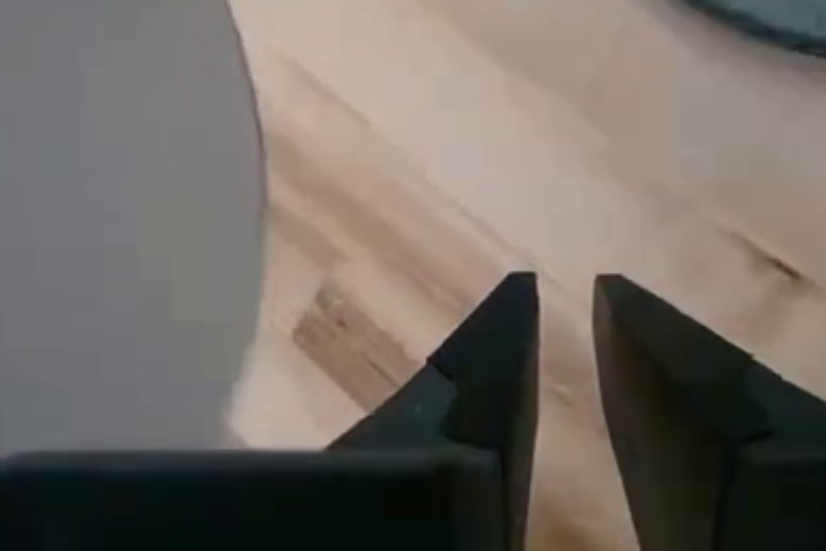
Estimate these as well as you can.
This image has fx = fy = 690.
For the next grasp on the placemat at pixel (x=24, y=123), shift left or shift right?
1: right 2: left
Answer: 2
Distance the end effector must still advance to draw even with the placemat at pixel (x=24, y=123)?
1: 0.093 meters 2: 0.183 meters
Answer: 2
